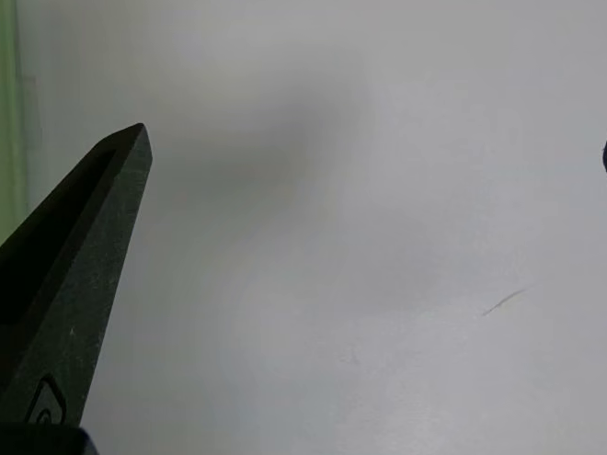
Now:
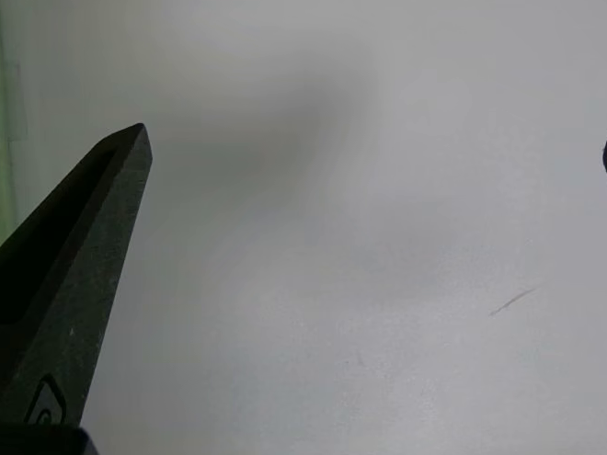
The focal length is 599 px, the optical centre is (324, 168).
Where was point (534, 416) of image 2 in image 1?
[528, 415]
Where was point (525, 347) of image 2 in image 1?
[518, 347]
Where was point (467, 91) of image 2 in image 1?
[458, 100]
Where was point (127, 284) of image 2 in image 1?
[133, 284]
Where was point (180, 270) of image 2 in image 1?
[183, 271]
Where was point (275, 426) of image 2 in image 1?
[274, 423]
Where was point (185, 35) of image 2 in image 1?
[189, 49]
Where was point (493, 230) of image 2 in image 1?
[484, 232]
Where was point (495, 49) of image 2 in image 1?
[484, 60]
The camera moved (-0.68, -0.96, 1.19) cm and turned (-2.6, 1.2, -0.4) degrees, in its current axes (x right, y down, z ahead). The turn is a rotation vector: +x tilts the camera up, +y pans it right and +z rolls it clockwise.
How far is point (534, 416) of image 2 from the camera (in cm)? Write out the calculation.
Match in image 1: (528, 415)
Lens distortion: small
Without the rotation = (528, 415) rotated by (2.6, -1.2, 0.4) degrees = (509, 384)
Disparity in y = 384 - 416 = -32 px
Pixels from centre = 384 - 168 = 216 px
Depth = (focal length × move down - pixels from centre × move ahead) / disparity = (599 × (-0.96) - 216 × 1.19) / (-32) = (-575.04 - 257.04) / (-32) = -832.08 / (-32) = 26.0 cm
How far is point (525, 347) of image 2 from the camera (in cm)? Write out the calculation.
Match in image 1: (518, 347)
Lens distortion: small
Without the rotation = (518, 347) rotated by (2.6, -1.2, 0.4) degrees = (501, 318)
Disparity in y = 318 - 347 = -29 px
Pixels from centre = 318 - 168 = 150 px
Depth = (focal length × move down - pixels from centre × move ahead) / disparity = (599 × (-0.96) - 150 × 1.19) / (-29) = (-575.04 - 178.5) / (-29) = -753.54 / (-29) = 26.0 cm
